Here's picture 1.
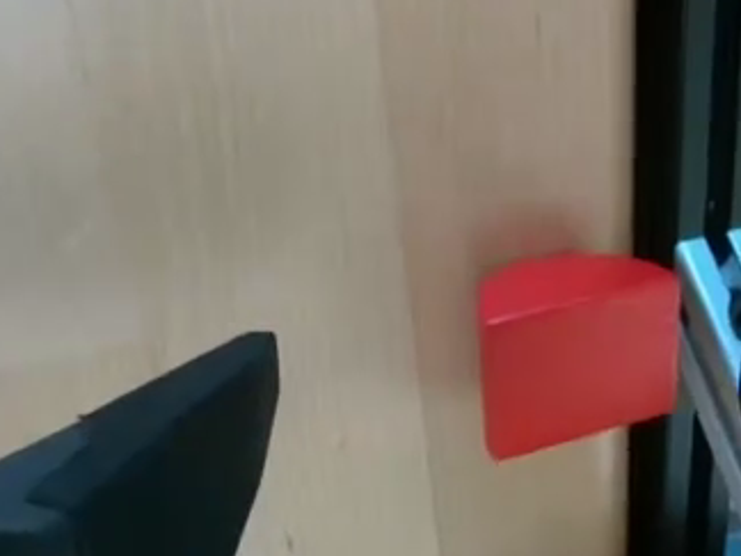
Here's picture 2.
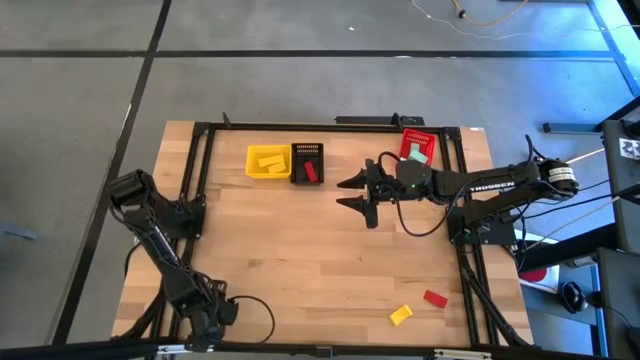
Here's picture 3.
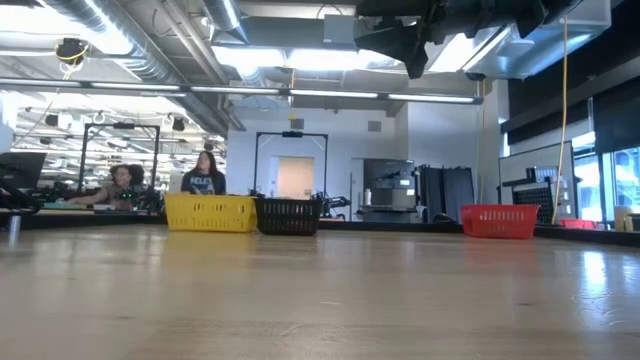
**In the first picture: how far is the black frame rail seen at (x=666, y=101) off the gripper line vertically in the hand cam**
up: 33 millimetres

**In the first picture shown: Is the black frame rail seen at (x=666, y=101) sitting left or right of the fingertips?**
right

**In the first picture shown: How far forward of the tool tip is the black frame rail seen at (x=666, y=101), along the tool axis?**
50 millimetres

